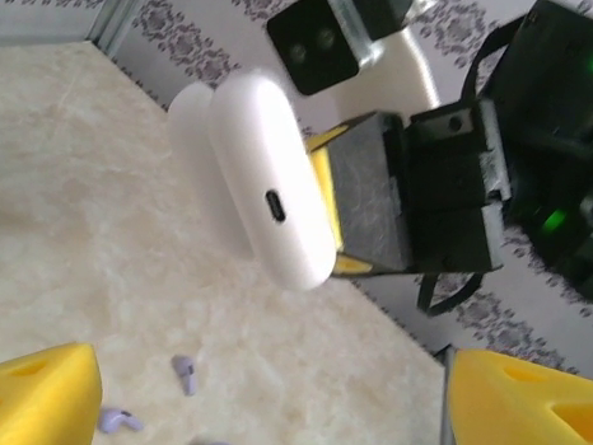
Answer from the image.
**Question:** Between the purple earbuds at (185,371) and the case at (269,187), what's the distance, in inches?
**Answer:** approx. 13.6 inches

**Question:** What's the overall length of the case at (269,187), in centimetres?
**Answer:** approx. 5.5 centimetres

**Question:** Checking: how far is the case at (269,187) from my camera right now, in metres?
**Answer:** approx. 0.123 metres

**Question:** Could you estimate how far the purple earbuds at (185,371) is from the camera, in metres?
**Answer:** approx. 0.423 metres

